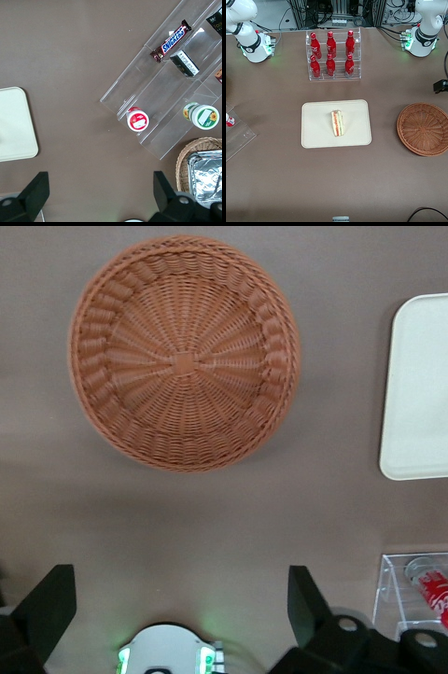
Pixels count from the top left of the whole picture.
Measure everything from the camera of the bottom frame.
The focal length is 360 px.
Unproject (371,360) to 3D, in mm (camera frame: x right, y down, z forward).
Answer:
(206, -125, 511)

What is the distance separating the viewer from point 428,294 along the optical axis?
48.1 cm

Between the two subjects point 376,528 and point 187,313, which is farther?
point 376,528

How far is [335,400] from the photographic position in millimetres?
531

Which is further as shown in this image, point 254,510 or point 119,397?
point 254,510

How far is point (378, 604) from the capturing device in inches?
26.31

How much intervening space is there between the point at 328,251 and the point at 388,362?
16.9 centimetres

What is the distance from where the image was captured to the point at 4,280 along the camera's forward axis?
467 millimetres

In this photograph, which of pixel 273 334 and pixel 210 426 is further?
pixel 210 426

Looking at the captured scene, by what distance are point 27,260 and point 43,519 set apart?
392 millimetres

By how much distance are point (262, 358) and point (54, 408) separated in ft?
1.024

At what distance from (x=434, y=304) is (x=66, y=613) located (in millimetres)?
549

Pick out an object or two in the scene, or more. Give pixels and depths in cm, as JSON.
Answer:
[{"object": "basket", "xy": [184, 354], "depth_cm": 49.1}, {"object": "tray", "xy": [432, 384], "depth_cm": 52.4}]

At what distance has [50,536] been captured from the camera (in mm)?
609

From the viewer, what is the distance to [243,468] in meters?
0.568

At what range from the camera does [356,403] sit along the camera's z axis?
53.4 cm

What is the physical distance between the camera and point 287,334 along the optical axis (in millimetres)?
441

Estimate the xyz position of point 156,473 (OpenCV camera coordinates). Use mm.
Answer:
(-107, 38, 570)
